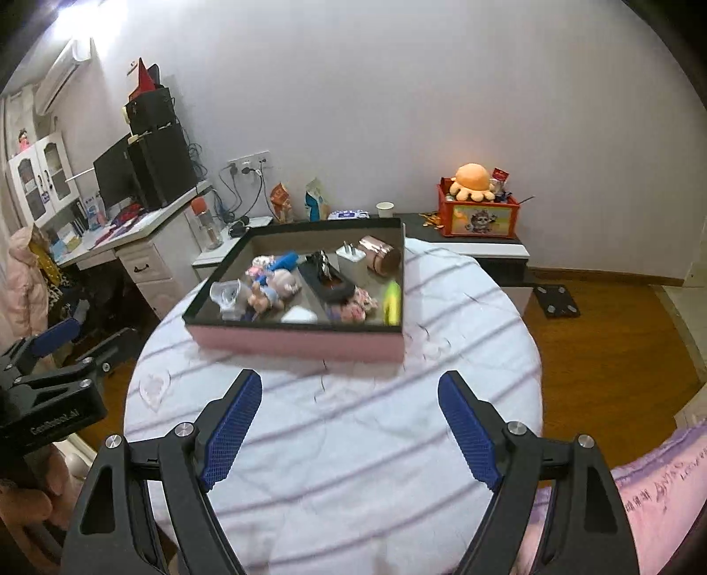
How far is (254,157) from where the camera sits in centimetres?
112.5

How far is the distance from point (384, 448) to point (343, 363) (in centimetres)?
10.8

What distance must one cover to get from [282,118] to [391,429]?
125.8 cm

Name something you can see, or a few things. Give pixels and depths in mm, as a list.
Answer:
- yellow-green marker (392, 303): 319 mm
- white plug (351, 258): 357 mm
- blue tube (285, 260): 424 mm
- copper tin (382, 258): 364 mm

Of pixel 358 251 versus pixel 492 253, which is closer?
pixel 358 251

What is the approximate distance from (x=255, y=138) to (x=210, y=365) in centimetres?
117.0

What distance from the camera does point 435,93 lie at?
0.836 meters

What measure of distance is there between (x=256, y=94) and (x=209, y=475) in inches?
53.51

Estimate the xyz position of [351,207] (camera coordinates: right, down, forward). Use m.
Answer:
(0.013, -0.464, 1.264)

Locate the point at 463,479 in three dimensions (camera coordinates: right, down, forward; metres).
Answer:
(0.098, 0.150, 0.182)

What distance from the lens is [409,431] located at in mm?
227

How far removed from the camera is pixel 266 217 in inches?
52.59

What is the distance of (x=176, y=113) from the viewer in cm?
94.8

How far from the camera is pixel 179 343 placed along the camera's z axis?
0.351m

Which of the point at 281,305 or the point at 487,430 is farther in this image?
the point at 281,305

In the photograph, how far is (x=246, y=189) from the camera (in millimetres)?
1234

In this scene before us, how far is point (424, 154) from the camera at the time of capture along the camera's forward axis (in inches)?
40.69

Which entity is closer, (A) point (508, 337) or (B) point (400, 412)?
(B) point (400, 412)
